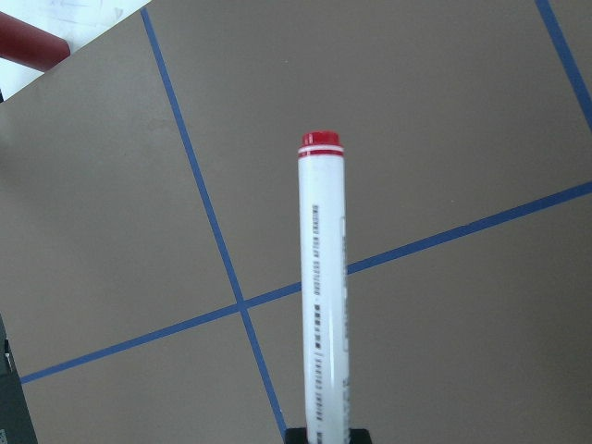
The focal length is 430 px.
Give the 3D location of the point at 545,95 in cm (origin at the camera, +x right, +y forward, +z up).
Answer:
(23.5, 40.4, 12.1)

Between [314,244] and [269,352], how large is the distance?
406 millimetres

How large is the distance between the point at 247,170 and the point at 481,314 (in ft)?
0.978

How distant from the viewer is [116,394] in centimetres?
58.3

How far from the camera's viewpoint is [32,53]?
2.159ft

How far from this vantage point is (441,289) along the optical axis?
439 mm

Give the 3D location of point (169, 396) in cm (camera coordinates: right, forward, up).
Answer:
(-16.3, 55.4, -22.3)

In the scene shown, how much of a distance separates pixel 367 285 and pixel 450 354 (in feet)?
0.354

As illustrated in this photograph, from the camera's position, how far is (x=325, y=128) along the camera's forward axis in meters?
0.476

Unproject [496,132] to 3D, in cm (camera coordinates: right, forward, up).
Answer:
(19.5, 41.9, 8.9)

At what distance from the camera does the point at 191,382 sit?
0.543 metres

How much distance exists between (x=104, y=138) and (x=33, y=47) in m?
0.225

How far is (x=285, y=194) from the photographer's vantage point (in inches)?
19.45

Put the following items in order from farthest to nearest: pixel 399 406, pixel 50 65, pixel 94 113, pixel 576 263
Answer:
pixel 50 65 → pixel 94 113 → pixel 399 406 → pixel 576 263

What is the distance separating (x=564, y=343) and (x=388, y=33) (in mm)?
353

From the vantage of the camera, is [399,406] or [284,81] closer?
[399,406]

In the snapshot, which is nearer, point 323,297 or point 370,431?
point 323,297

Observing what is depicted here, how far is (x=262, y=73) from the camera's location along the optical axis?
0.499 metres

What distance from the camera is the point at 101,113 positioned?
57.8cm

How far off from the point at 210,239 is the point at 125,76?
24.7 cm

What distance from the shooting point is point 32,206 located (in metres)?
0.624

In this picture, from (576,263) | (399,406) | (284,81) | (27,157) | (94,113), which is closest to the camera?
(576,263)

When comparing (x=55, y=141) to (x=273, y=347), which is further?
(x=55, y=141)
